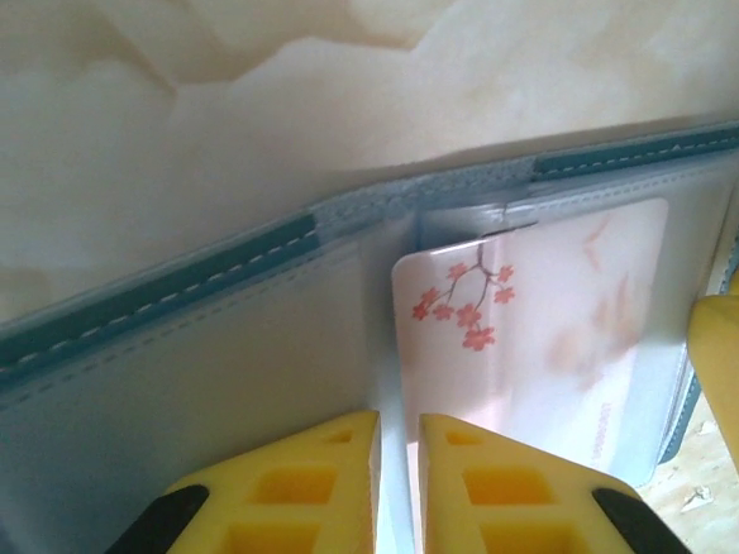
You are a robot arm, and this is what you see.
Prompt: What's the straight-line gap from fingertip to the card located at (x=543, y=326), in cm?
Response: 3.5

